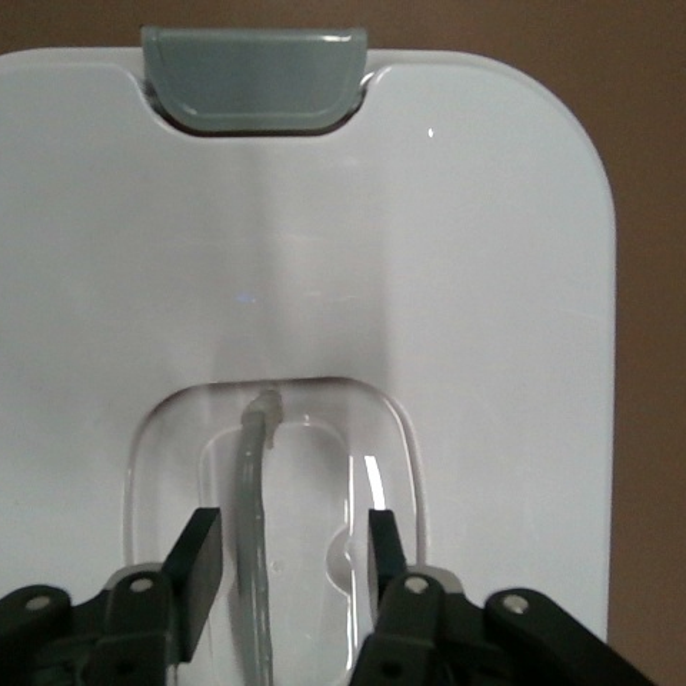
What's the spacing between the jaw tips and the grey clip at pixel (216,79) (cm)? 14.0 centimetres.
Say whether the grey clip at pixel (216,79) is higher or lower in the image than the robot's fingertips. Higher.
